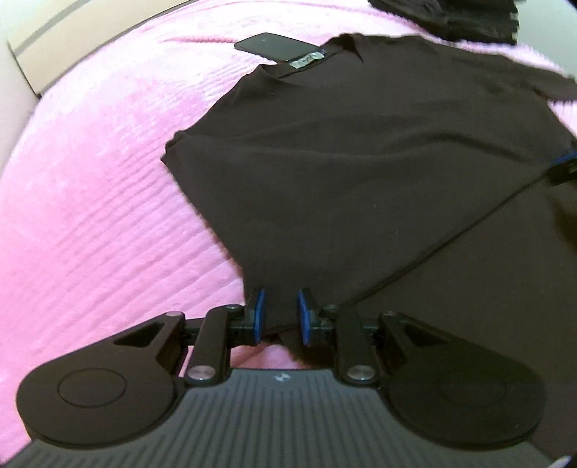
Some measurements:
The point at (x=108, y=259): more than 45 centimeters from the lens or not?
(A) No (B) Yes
(A)

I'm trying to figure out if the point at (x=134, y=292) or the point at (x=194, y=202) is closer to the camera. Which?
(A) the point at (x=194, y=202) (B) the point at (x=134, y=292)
(B)

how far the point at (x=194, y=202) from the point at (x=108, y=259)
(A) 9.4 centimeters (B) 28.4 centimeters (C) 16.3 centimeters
(A)

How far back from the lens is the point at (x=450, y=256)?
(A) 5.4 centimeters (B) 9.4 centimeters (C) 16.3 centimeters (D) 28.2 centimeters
(C)

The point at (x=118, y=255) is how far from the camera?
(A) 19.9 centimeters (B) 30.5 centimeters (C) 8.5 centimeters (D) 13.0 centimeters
(A)

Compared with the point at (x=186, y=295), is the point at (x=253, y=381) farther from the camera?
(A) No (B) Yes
(A)

